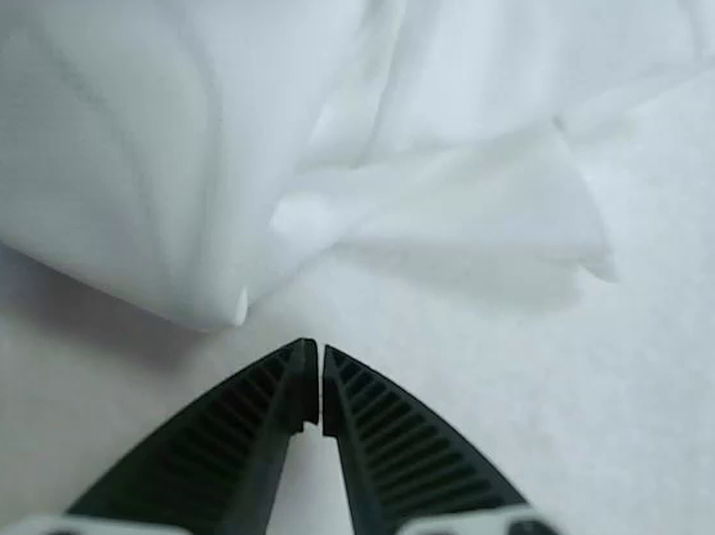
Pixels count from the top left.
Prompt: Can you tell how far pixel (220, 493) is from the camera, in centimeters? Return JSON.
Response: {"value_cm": 8.7}

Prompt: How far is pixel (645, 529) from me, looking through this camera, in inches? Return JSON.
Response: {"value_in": 5.2}

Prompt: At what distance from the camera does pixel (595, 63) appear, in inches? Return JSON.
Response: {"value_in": 5.6}

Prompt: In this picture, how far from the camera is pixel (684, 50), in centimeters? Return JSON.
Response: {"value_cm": 14.5}

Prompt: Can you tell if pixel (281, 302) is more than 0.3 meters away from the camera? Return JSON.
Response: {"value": false}

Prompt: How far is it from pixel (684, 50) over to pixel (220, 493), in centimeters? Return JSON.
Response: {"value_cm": 14.5}

